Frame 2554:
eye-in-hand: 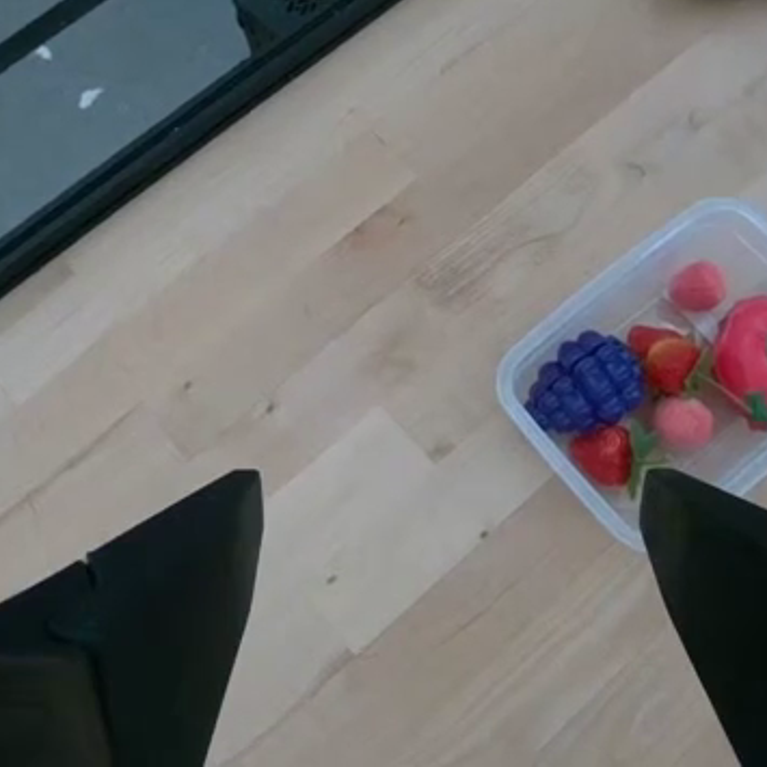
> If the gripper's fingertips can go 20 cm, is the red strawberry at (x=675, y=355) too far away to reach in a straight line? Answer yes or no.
Yes
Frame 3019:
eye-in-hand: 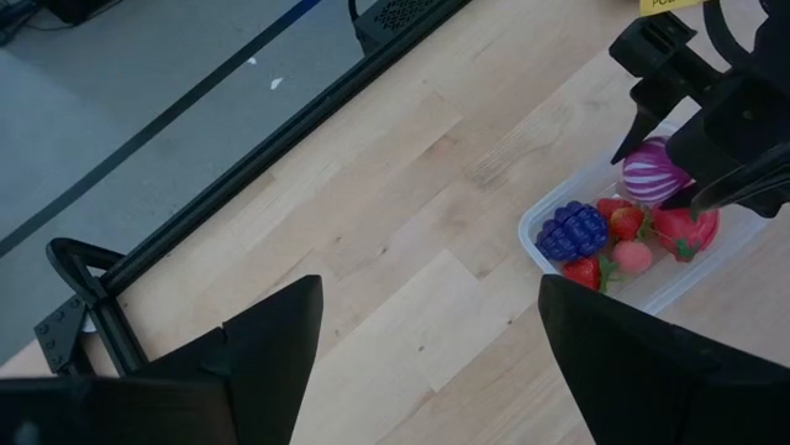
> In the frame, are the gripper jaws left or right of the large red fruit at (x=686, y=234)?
Left
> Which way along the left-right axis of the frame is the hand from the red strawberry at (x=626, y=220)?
Left
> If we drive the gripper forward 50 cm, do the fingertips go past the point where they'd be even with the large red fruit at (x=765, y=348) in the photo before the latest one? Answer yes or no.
Yes
